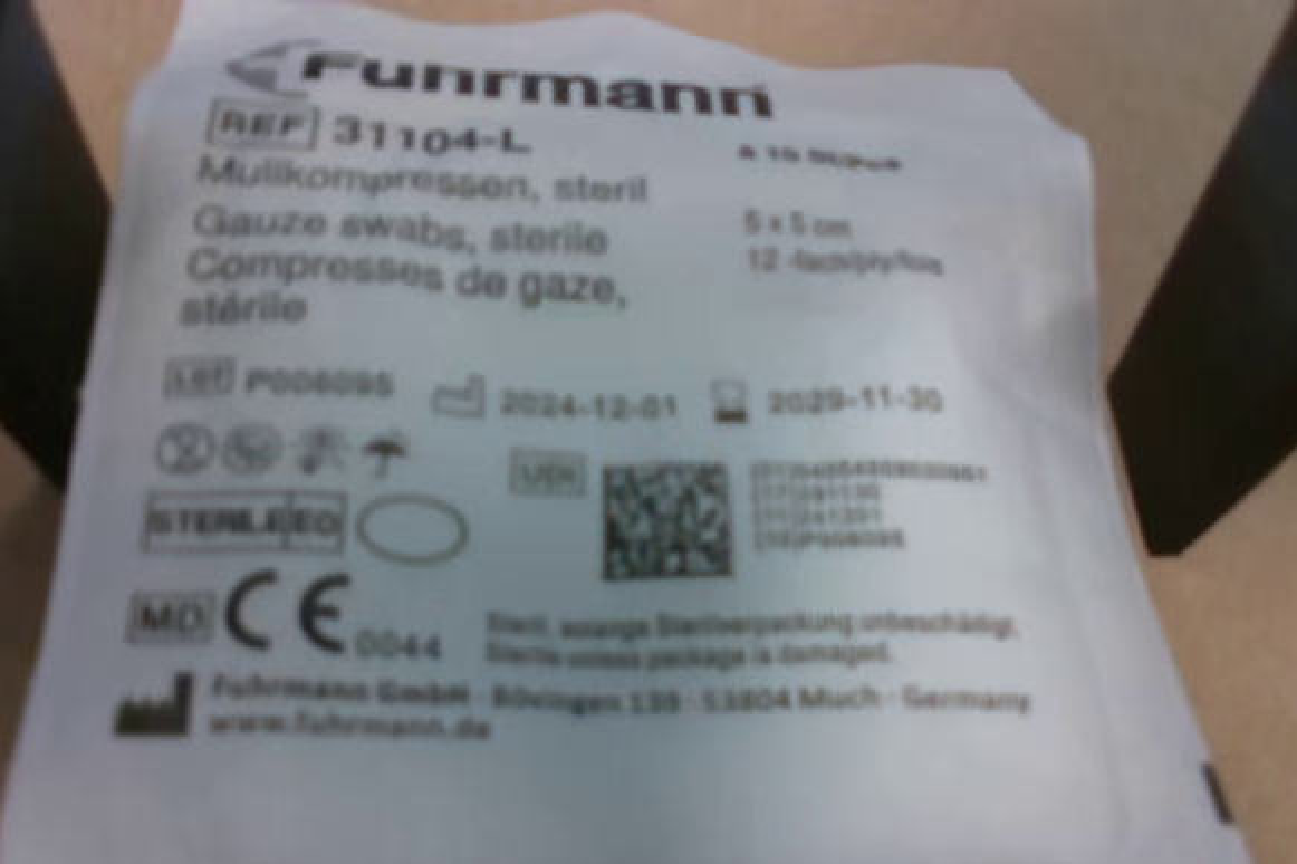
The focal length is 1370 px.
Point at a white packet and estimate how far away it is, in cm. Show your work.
Location: (606, 646)
Edges: (68, 518), (1138, 572)
Size in pixels = sqrt((1138 - 68)^2 + (572 - 518)^2) = 1071 px
Real size: about 6.9 cm
Depth = focal length * real size / size in pixels = 1370 * 6.9 / 1071 = 8.8 cm
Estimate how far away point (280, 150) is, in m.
0.098
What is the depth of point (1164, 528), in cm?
11.6
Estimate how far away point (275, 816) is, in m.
0.078
